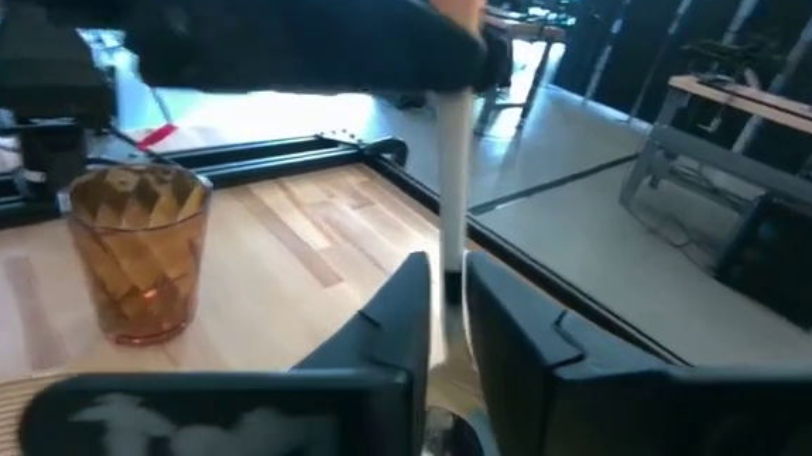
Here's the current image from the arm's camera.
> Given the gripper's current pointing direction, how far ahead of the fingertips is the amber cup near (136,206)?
9 in
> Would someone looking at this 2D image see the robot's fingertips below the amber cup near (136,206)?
yes
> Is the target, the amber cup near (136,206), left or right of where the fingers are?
left
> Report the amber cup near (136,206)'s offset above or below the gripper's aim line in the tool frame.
3 in down
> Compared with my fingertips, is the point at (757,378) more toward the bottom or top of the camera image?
bottom
